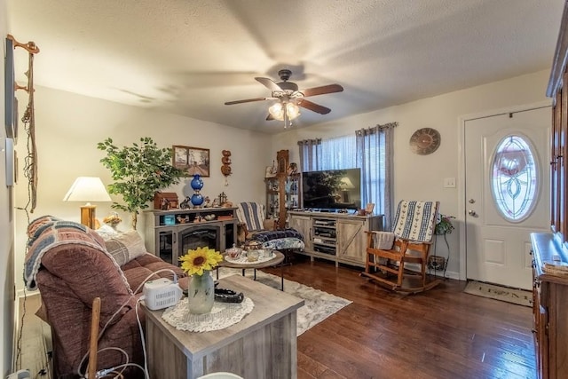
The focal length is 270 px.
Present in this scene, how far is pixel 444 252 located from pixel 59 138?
16.6 feet

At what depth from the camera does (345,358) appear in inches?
73.1

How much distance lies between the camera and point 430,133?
358 cm

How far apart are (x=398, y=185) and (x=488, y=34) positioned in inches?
84.8

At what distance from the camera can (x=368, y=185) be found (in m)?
4.19

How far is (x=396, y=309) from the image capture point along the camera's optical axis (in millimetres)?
2570

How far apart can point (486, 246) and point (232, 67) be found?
140 inches

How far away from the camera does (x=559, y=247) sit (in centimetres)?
159

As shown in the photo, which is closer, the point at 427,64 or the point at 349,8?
the point at 349,8

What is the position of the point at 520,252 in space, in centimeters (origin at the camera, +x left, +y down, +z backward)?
(-265, 71, -297)

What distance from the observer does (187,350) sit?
949 millimetres

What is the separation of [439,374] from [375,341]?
1.49ft

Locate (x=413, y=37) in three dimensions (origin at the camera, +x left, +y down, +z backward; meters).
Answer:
(-1.05, -1.23, -2.15)

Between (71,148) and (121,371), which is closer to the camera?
(121,371)

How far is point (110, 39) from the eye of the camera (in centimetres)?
214

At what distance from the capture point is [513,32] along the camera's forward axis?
2.09m

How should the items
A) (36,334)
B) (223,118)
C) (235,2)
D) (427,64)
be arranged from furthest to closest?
(223,118) > (427,64) > (36,334) > (235,2)

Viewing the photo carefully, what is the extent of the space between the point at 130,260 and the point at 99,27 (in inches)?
80.3

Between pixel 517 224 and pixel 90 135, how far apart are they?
5291 mm

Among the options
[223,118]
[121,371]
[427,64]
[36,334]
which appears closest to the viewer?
[121,371]

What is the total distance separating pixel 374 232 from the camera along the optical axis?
3.40 m

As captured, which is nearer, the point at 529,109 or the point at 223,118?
the point at 529,109

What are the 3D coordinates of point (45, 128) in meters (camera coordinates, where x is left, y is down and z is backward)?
(2.81, -0.72, -3.13)
